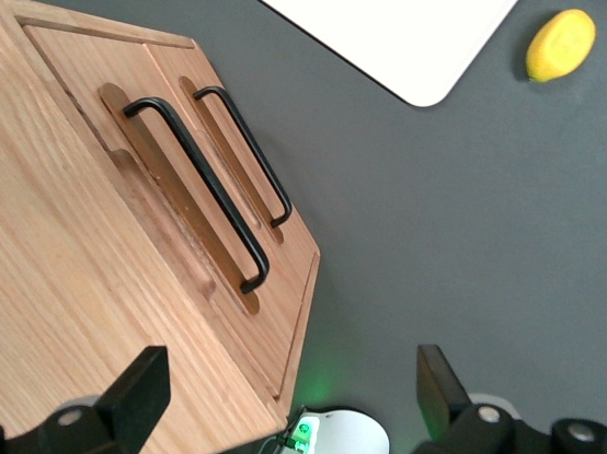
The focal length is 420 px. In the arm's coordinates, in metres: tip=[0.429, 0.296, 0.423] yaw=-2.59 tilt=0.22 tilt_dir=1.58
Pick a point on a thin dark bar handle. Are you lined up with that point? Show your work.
Thin dark bar handle: at (155, 103)
Spot straight below the gripper: (345, 147)
Offset right in the picture ≈ -0.120 m
Offset up in the picture ≈ 0.080 m
Picture right, in the arm's axes = (cos(yaw), sin(yaw)) = (cos(-2.59), sin(-2.59)) = (-0.852, -0.524)
Picture up, in the arm's axes = (-sin(yaw), cos(yaw)) = (0.524, -0.852)
Move = offset right × picture right + offset up × picture up = -0.120 × (-0.852, -0.524) + 0.080 × (0.524, -0.852) = (0.144, -0.005) m
New position = tip + move = (0.429, 0.296) + (0.144, -0.005) = (0.573, 0.291) m
Length of the move = √(0.144² + (-0.005)²) = 0.144 m
Lined up (within 0.02 m)? 0.144 ≥ 0.02, so no
